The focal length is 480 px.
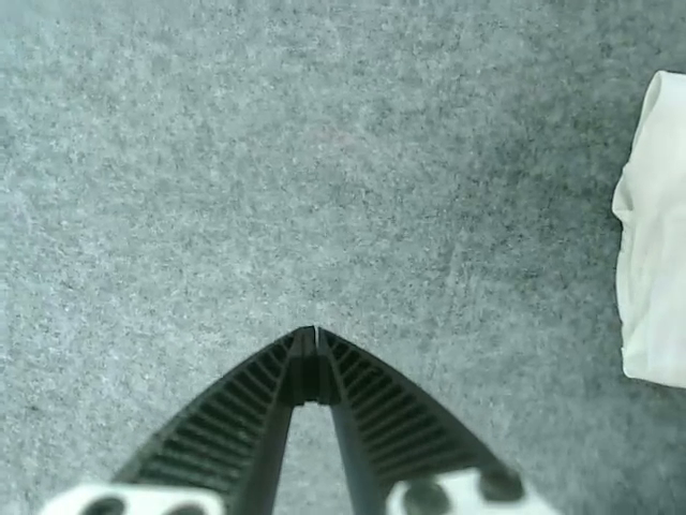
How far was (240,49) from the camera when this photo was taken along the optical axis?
10.62 inches

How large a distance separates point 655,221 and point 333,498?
8.59 inches

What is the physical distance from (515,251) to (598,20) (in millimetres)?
120

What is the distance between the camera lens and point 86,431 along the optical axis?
0.296 meters

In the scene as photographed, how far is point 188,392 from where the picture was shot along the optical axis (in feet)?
0.933

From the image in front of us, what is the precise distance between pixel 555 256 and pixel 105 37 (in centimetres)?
28.0

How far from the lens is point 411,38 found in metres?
0.255

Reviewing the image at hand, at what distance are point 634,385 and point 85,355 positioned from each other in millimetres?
307

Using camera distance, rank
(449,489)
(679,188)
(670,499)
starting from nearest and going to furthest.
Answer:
(449,489), (679,188), (670,499)

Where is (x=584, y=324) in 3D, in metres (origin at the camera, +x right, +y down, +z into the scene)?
(0.124, 0.034, 0.247)

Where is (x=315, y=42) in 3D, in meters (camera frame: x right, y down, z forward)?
(-0.014, -0.117, 0.263)

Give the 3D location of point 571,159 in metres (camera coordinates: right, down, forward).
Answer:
(0.116, -0.049, 0.244)

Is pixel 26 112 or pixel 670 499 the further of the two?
pixel 26 112

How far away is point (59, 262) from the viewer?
295mm

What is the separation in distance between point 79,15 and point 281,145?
0.477 ft

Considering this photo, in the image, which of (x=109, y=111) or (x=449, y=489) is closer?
(x=449, y=489)

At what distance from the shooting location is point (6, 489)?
30.7cm

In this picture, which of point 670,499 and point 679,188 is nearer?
point 679,188

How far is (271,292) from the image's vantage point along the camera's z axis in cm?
27.3

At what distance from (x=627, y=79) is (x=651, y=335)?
125 millimetres

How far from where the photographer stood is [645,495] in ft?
0.802

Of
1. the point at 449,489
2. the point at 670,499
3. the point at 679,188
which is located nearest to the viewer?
the point at 449,489

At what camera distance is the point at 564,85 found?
0.797 feet
